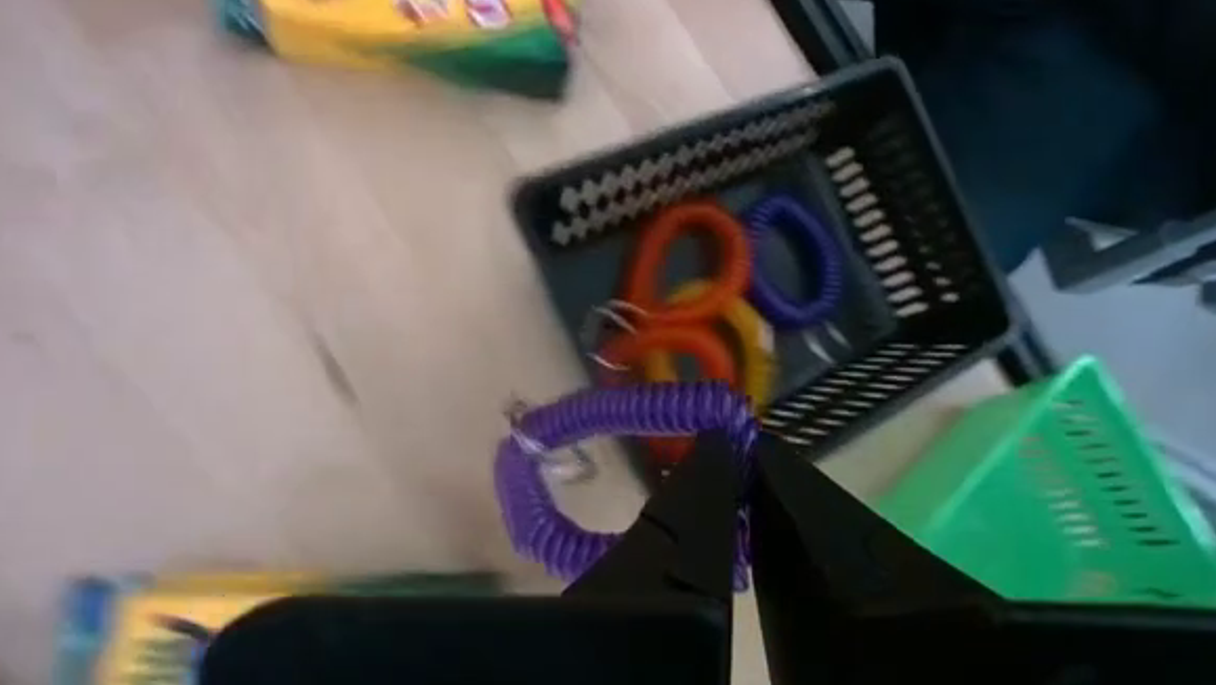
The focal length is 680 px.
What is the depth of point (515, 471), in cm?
12.8
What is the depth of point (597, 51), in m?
0.26
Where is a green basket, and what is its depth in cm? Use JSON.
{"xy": [1042, 501], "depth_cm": 27.6}
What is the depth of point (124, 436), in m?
0.19
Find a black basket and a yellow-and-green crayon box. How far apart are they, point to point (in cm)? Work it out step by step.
Black basket: pixel (832, 143), depth ≈ 26.3 cm
Yellow-and-green crayon box: pixel (467, 19), depth ≈ 21.5 cm
Difference across the image ≈ 13.0 cm
Depth difference = 26.3 - 21.5 = 4.8 cm
Straight-line distance = √(difference across the image² + depth difference²) = √(13.0² + 4.8²) = 13.9 cm
